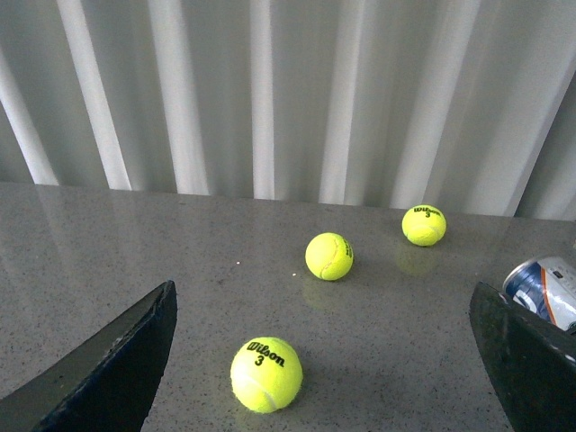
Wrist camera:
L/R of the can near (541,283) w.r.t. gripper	right
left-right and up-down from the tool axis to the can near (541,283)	right 10.3 inches, then down 7.0 inches
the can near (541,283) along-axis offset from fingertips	8.5 inches
